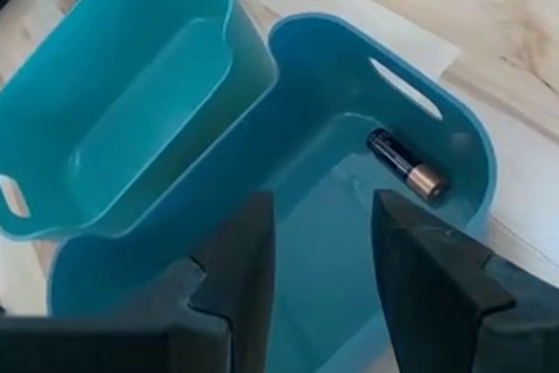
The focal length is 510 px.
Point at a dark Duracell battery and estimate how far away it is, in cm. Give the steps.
Pixel: (416, 173)
Opposite edges: (370, 136), (440, 193)
Size in pixels = sqrt((440 - 370)^2 + (193 - 136)^2) = 90 px
Actual size ≈ 4.9 cm
Depth = focal length * actual size / size in pixels = 510 * 4.9 / 90 = 27.8 cm
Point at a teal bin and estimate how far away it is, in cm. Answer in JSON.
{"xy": [135, 84], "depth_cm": 42.2}
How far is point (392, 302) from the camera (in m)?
0.09
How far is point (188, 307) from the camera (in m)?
0.06
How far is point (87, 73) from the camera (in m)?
0.40
